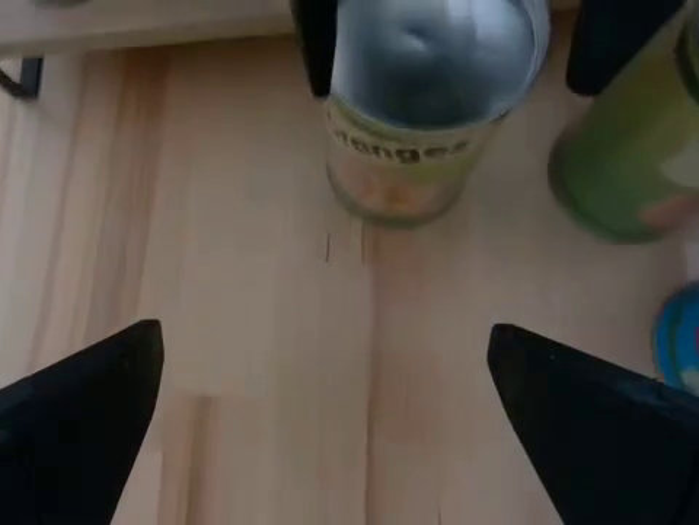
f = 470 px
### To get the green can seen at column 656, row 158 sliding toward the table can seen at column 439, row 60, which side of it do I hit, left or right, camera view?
right

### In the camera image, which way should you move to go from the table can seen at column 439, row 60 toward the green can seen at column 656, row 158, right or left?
right

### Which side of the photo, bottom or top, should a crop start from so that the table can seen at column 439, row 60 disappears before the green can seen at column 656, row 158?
top

